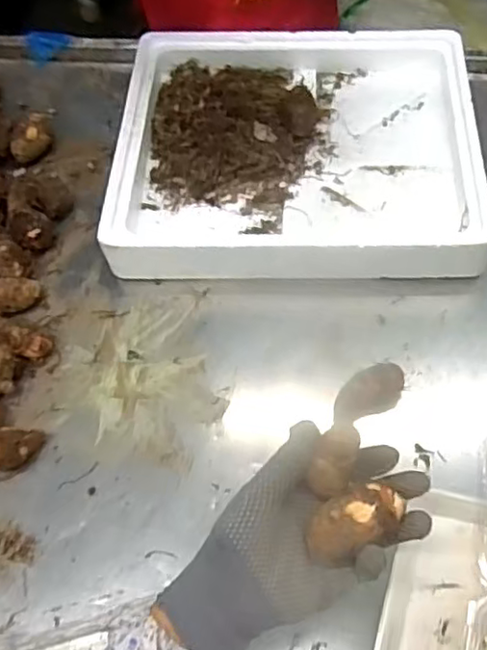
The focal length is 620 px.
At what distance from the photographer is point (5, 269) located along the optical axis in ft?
2.49

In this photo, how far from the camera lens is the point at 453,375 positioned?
2.104ft

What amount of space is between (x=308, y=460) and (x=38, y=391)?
408mm

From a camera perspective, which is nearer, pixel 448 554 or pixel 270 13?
pixel 448 554

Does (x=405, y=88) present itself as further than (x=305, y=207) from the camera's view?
Yes

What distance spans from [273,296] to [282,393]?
12.9 centimetres

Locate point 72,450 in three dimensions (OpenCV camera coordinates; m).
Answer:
(-0.170, 0.129, 0.641)

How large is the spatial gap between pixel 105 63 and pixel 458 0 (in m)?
0.66

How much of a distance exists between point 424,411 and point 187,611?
359 millimetres

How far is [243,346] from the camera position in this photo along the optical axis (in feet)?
2.26

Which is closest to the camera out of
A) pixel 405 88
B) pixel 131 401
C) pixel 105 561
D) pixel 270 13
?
pixel 105 561

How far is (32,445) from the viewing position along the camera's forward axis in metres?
0.64

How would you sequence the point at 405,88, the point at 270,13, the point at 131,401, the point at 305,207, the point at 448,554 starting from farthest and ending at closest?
1. the point at 270,13
2. the point at 405,88
3. the point at 305,207
4. the point at 131,401
5. the point at 448,554

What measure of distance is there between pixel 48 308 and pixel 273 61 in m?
0.47

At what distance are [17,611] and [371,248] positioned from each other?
49.9cm

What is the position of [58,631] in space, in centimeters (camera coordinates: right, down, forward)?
(-16.1, 27.0, 54.2)

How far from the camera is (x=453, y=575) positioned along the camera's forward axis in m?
0.41

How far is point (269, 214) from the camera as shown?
0.78 meters

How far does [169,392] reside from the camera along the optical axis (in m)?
0.66

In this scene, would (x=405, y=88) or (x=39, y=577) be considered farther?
(x=405, y=88)

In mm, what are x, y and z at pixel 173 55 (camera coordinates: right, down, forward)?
(-91, -372, 930)

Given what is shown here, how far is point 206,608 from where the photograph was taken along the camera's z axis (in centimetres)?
35.5

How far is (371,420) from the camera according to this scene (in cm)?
62.1
